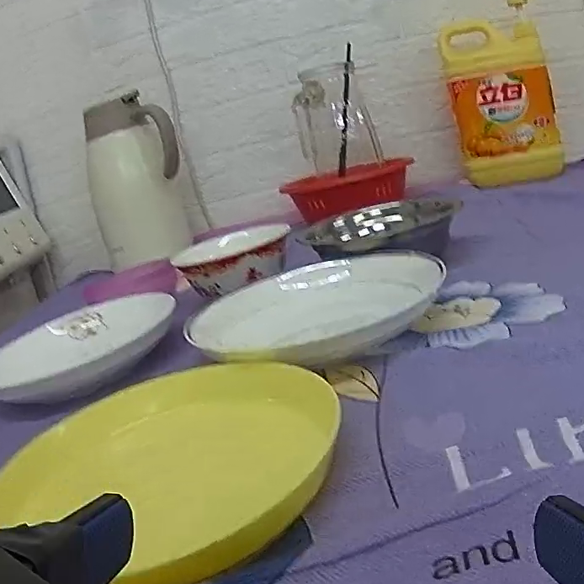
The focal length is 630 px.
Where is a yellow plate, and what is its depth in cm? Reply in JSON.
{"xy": [171, 461], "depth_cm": 29.5}
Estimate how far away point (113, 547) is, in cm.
11.4
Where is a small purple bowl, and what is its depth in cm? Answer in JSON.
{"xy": [132, 283], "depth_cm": 54.6}
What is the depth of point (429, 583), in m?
0.183
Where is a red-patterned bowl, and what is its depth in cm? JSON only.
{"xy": [233, 257], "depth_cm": 50.1}
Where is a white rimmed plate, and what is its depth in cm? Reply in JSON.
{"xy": [317, 312], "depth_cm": 44.1}
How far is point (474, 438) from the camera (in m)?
0.252
